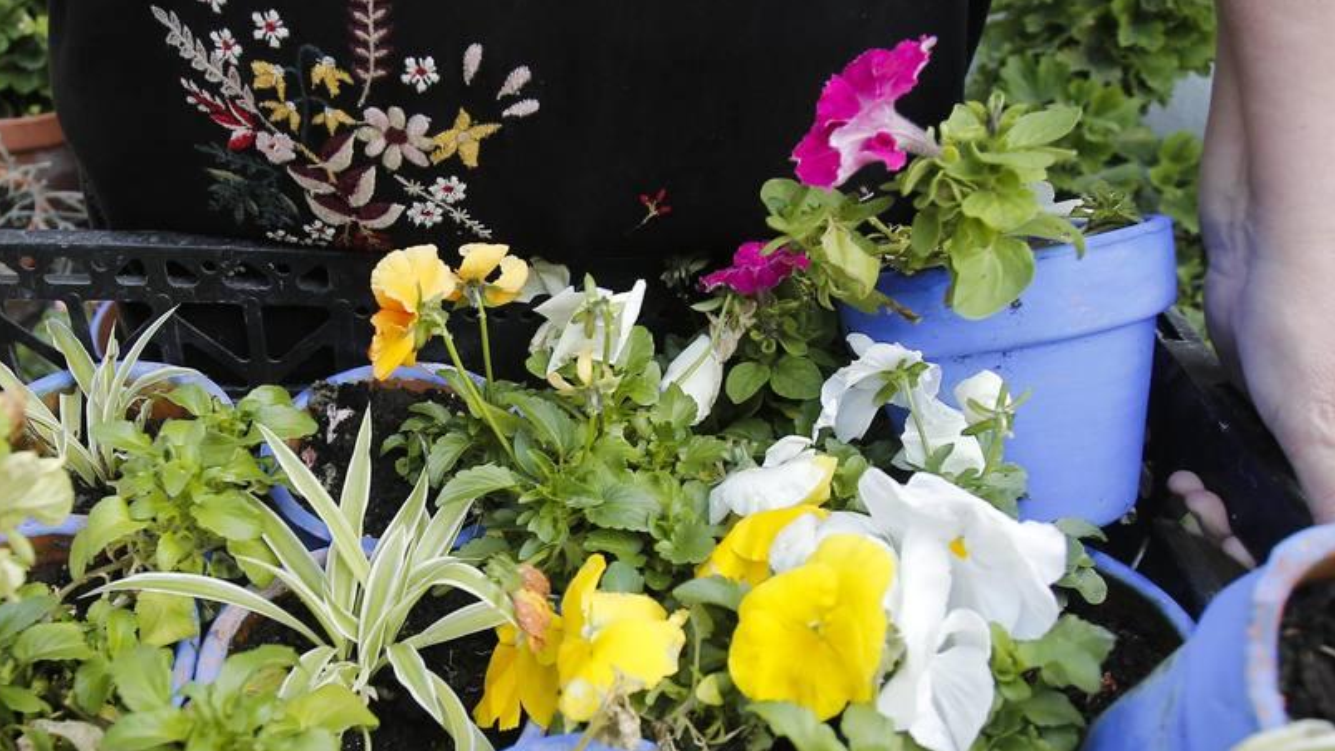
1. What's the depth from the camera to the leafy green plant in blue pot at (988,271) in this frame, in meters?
I'd say 0.453 m.
